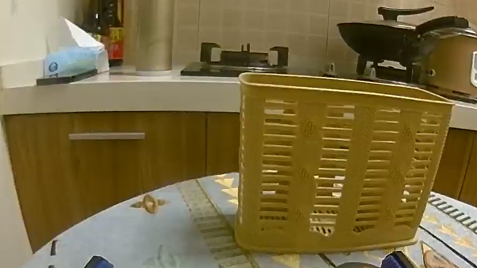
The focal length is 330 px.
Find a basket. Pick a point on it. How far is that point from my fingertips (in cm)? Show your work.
Where the fingertips would meet: pixel (248, 253), depth: about 13.1 cm
Basket: pixel (339, 158), depth: about 25.3 cm
Ahead = object depth - fingertip depth = 25.3 - 13.1 = 12.2 cm
Right of the fingertips: about 7.2 cm
Down from the fingertips: about -4.2 cm
Total distance = sqrt(ahead^2 + right^2 + down^2) = sqrt(12.2^2 + 7.2^2 + (-4.2)^2) = 14.8 cm
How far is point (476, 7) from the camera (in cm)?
107.2
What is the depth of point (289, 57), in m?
1.091
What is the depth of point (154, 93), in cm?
51.1
